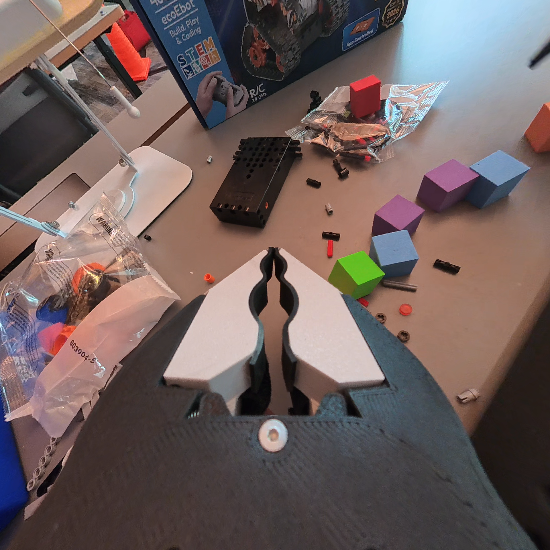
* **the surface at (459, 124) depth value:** 23cm
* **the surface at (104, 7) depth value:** 115cm
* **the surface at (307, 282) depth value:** 10cm
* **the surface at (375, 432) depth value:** 5cm
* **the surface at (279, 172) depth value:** 24cm
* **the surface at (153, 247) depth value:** 27cm
